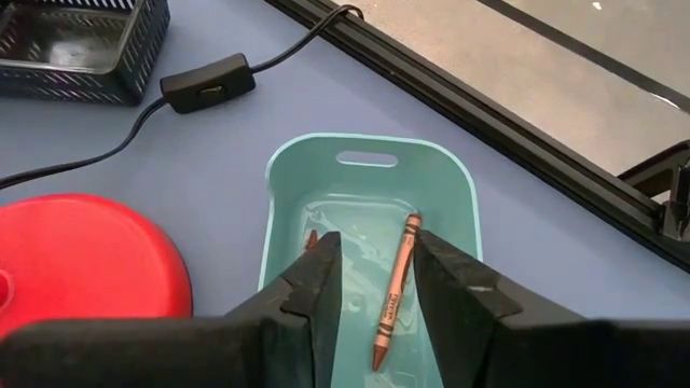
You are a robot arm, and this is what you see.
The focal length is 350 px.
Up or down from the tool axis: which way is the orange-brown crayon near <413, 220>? down
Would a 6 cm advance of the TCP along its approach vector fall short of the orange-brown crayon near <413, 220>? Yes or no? Yes
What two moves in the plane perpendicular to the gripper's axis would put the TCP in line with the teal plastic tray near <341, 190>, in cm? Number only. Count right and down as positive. (-1.4, 2.0)
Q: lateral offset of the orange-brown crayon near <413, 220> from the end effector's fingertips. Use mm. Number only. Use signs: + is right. 31
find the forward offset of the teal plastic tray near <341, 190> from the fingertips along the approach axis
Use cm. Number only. 11.4
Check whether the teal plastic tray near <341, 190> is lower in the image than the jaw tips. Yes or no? No
